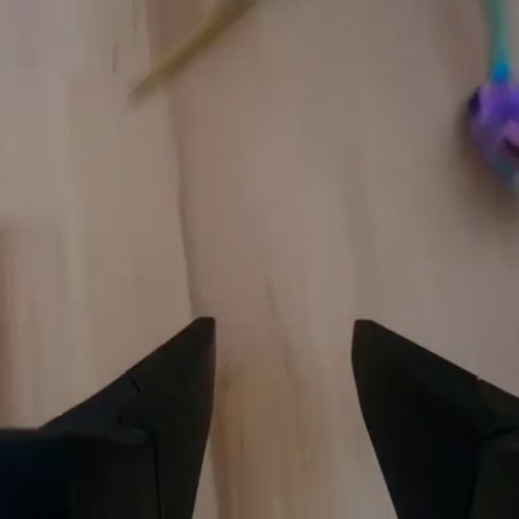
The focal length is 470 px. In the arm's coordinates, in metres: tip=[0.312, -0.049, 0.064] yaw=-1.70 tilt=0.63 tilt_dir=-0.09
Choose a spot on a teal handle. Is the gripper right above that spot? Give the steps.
Teal handle: at (500, 56)
Going straight down, the gripper lands at: (282, 366)
Offset right in the image ~ 0.100 m
Offset up in the image ~ 0.134 m
Image right, in the arm's axes = (cos(yaw), sin(yaw)) = (cos(-1.70), sin(-1.70)) = (-0.129, -0.992)
Image up, in the arm's axes = (-sin(yaw), cos(yaw)) = (0.992, -0.129)
Move = offset right * image right + offset up * image up = 0.100 * (-0.129, -0.992) + 0.134 * (0.992, -0.129) = (0.120, -0.116) m
Goal = tip + move = (0.312, -0.049) + (0.120, -0.116) = (0.432, -0.165) m
Length of the move = sqrt(0.120**2 + (-0.116)**2) = 0.167 m
Lined up (within 0.02 m)? 0.167 >= 0.02, so no
